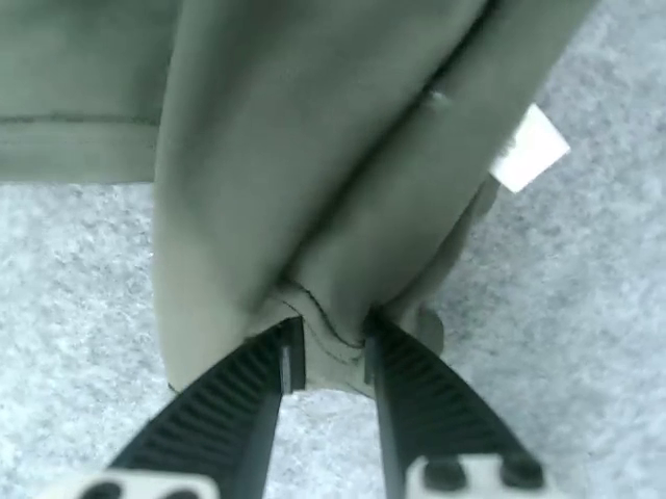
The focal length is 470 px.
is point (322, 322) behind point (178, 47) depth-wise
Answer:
Yes.
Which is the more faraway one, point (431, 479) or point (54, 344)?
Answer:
Point (54, 344).
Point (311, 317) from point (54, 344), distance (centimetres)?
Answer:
9.7 cm.
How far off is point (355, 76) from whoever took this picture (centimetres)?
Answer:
13.0 cm.
